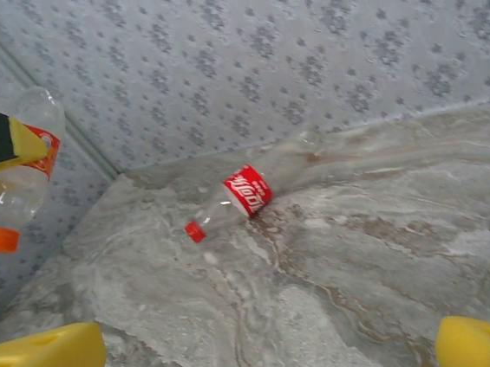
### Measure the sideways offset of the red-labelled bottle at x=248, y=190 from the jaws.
2.4 cm to the left, more or less.

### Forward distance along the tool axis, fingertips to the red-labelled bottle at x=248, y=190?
35.8 cm more.

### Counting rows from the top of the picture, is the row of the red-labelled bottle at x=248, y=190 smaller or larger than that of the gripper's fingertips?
The row number is smaller for the red-labelled bottle at x=248, y=190.

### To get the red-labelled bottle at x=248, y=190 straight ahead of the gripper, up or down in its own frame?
Move the gripper down.

